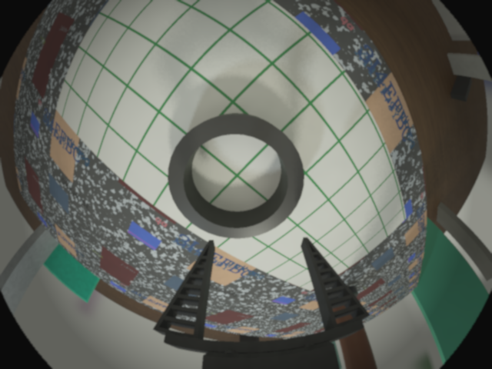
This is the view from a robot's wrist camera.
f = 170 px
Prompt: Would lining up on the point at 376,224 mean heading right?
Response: Yes.

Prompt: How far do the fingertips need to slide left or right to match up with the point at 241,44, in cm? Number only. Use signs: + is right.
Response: -1.2

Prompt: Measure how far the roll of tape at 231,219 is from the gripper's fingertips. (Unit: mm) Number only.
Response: 40

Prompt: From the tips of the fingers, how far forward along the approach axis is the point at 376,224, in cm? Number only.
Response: 4.7

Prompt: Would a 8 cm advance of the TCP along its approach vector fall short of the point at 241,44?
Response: No.

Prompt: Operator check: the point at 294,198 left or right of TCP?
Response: right

